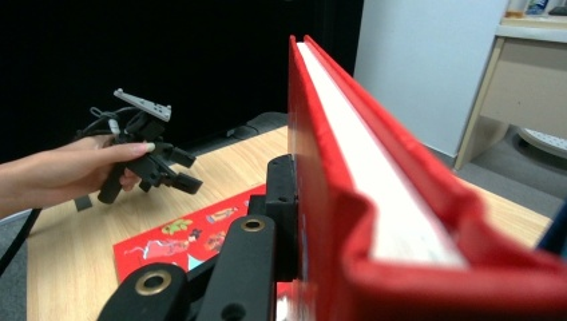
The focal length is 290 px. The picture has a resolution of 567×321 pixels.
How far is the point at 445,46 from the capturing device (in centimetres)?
136.1

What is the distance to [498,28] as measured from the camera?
1.18 m

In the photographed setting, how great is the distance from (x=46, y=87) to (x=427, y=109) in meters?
1.72

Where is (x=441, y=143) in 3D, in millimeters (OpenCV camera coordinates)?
(863, -90, 1565)

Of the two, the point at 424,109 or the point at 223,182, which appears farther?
the point at 424,109

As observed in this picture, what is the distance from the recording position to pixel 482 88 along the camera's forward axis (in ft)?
4.33

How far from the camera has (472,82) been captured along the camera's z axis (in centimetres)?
133.2

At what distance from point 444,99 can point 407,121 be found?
0.25 metres

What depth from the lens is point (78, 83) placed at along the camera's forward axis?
1122 millimetres

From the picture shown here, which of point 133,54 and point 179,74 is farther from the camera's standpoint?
point 179,74

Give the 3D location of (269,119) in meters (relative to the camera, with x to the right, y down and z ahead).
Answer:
(-0.095, -0.296, 2.123)

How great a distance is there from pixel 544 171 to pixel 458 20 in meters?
0.94

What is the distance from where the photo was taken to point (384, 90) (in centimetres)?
172.0

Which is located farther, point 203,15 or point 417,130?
point 417,130

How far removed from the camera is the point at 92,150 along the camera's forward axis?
35.8 cm

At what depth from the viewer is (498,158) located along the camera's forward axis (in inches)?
64.50

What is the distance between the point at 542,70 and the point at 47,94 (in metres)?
1.91

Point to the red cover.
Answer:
(314,194)
